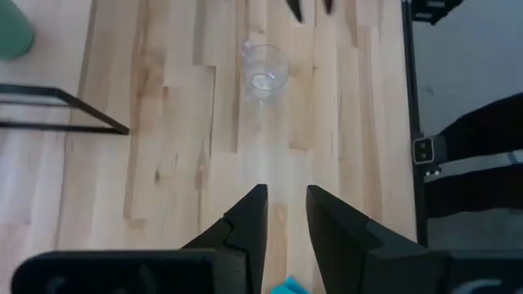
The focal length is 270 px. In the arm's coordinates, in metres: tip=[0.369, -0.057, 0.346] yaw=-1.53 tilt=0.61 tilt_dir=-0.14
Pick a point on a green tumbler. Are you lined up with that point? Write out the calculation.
Green tumbler: pixel (17, 32)
Going straight down, the gripper lands at: (245, 211)
Gap right in the image ≈ -0.248 m
Gap up in the image ≈ 0.178 m
Image right, in the arm's axes = (cos(yaw), sin(yaw)) = (cos(-1.53), sin(-1.53)) = (0.041, -0.999)
Image up, in the arm's axes = (-sin(yaw), cos(yaw)) = (0.999, 0.041)
Move = gap right × image right + gap up × image up = -0.248 × (0.041, -0.999) + 0.178 × (0.999, 0.041) = (0.168, 0.255) m
Goal = tip + move = (0.369, -0.057) + (0.168, 0.255) = (0.537, 0.198) m
Length of the move = √(0.168² + 0.255²) = 0.305 m
Lined up (within 0.02 m)? 0.305 ≥ 0.02, so no
